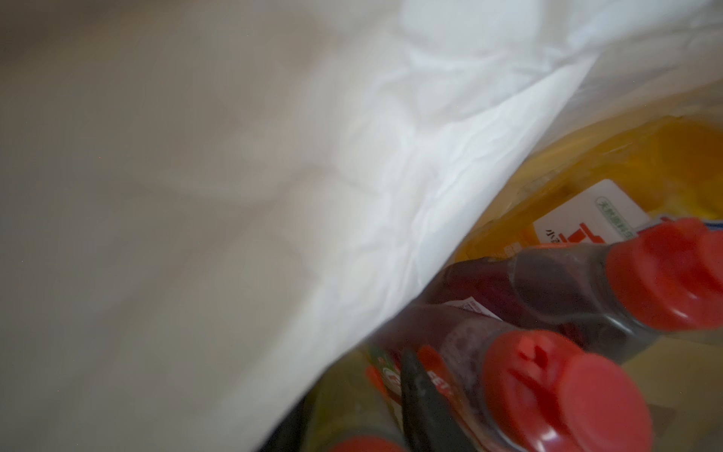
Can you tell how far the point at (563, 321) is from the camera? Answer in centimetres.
10.9 cm
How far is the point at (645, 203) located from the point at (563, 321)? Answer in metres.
0.059 m
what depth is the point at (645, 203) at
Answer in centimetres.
10.8 cm
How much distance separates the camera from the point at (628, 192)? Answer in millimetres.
112 mm
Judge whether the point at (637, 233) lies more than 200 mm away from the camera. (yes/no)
no
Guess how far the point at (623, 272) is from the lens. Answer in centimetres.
8.6 cm
